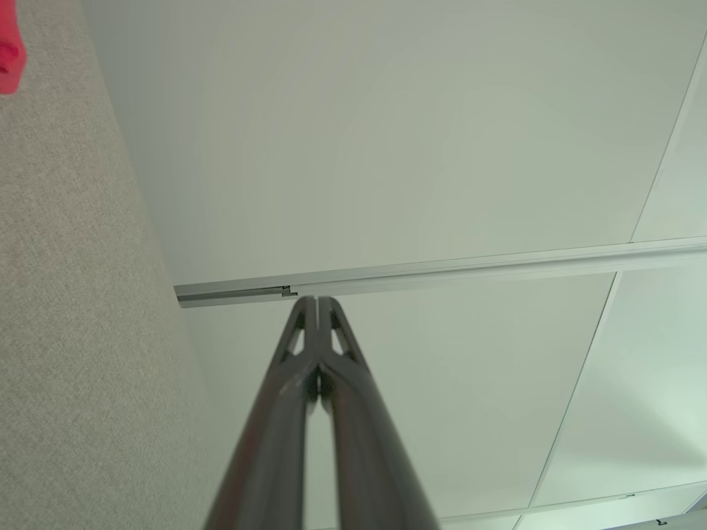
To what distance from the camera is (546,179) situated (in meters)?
0.74

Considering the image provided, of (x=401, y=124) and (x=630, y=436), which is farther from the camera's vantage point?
(x=630, y=436)

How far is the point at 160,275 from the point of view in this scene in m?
0.40

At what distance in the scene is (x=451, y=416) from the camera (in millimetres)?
1038

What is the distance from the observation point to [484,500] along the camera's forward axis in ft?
4.12

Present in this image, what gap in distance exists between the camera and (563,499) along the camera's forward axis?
1.31 metres

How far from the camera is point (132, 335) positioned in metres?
0.30

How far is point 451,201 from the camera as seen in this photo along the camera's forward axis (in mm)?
733

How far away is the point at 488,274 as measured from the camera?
83.1 cm

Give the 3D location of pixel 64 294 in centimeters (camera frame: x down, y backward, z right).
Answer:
(1.9, -21.6, -18.7)

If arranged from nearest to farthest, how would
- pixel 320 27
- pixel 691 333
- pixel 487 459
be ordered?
pixel 320 27, pixel 691 333, pixel 487 459

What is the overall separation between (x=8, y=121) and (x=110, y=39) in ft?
1.49

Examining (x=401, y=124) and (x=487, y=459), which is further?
(x=487, y=459)

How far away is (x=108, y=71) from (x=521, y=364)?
1095 millimetres

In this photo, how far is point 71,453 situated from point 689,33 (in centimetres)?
100.6

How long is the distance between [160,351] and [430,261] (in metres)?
0.58

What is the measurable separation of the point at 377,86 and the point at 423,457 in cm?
104.4

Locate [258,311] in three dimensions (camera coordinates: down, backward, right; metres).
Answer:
(0.107, -0.804, -0.216)

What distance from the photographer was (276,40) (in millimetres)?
565

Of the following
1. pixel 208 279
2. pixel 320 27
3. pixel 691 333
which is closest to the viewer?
pixel 320 27

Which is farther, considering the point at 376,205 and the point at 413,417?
the point at 413,417

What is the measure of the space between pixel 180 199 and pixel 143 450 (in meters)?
0.48

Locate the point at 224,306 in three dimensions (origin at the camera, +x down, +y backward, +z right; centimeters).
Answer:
(9.4, -78.6, -28.9)
